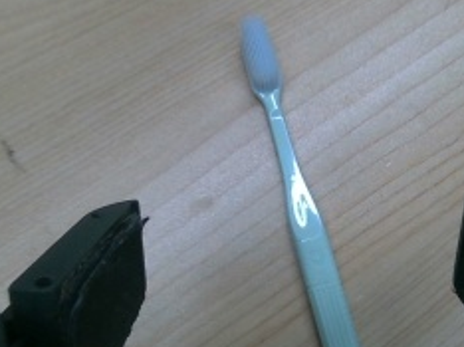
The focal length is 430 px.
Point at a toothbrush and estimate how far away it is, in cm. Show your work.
Pixel: (308, 250)
Edges: (292, 234), (323, 226)
Apparent size = √((323 − 292)² + (234 − 226)²) = 32 px
Physical size ≈ 1.2 cm
Distance = focal length × physical size ÷ apparent size = 430 × 1.2 ÷ 32 = 16.1 cm
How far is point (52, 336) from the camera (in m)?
0.07
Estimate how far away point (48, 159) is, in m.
0.17
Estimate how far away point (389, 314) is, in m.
0.16
